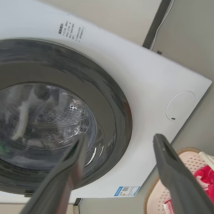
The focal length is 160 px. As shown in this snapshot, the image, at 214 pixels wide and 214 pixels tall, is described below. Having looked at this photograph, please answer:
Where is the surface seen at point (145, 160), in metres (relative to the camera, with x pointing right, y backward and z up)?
(0.147, -0.608, -0.209)

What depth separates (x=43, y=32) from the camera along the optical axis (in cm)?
35.5

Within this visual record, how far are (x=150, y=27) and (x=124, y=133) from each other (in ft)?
2.068

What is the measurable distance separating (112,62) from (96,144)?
249 mm

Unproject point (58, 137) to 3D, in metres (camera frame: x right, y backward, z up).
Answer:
(-0.150, -0.511, -0.094)

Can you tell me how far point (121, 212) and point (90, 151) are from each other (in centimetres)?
53.3

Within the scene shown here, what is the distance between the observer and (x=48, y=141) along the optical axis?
0.512m

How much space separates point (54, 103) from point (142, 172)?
445 millimetres

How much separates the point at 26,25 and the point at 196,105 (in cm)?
50.9

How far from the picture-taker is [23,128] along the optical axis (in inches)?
18.50

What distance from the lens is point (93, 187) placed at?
2.050 ft

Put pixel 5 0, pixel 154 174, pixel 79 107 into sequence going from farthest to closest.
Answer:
pixel 154 174
pixel 79 107
pixel 5 0

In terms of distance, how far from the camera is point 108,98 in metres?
0.414

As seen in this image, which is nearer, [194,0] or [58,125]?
[58,125]

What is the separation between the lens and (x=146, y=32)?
860 mm

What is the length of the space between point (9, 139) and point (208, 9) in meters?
0.814

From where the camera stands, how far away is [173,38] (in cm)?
77.6

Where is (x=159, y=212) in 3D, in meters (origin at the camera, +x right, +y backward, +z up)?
(0.162, -0.464, -0.328)

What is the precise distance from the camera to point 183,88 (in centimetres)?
47.5

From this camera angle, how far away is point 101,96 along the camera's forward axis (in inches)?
16.11

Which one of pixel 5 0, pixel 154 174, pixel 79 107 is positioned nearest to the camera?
pixel 5 0

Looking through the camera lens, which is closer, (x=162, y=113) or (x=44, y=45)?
(x=44, y=45)

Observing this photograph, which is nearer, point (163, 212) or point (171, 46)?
point (163, 212)
